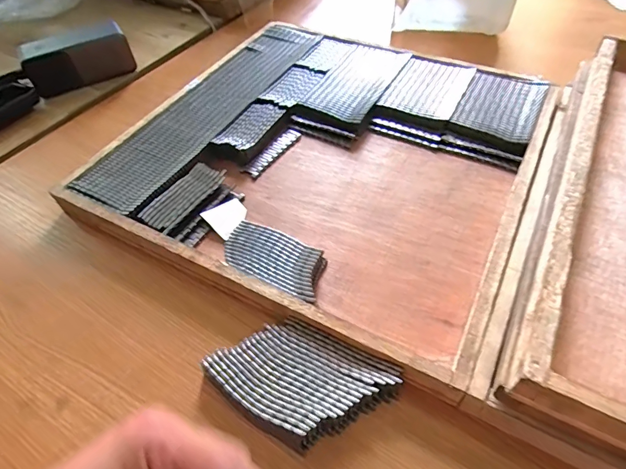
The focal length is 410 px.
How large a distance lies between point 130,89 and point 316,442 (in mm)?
509

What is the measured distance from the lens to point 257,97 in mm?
476

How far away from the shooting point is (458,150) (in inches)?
17.13

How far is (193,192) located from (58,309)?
150mm

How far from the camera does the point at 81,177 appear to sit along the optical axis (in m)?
0.405

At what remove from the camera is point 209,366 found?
286mm

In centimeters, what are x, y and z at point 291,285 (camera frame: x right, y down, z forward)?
(-1.7, 3.9, 31.7)

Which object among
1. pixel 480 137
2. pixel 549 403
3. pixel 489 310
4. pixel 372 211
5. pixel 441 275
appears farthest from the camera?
pixel 480 137

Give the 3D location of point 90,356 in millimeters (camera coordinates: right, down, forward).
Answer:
(-171, 93, 315)

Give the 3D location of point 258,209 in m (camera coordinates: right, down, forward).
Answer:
(-0.053, -0.024, 0.396)

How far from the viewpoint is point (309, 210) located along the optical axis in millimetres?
391

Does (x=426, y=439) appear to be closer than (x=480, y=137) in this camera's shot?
Yes

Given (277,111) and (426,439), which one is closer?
(426,439)

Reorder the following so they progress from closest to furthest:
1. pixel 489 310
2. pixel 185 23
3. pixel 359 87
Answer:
1. pixel 489 310
2. pixel 359 87
3. pixel 185 23

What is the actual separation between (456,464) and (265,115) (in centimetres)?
37.2

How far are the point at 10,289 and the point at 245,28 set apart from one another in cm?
49.8

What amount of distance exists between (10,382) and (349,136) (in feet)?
1.217

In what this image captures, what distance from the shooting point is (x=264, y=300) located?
0.313 meters

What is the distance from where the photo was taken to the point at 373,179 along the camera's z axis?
417 millimetres

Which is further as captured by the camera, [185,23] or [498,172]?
[185,23]

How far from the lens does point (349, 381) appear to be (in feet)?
0.901

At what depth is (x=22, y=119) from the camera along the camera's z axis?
1.667ft

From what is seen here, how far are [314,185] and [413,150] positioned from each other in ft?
0.393
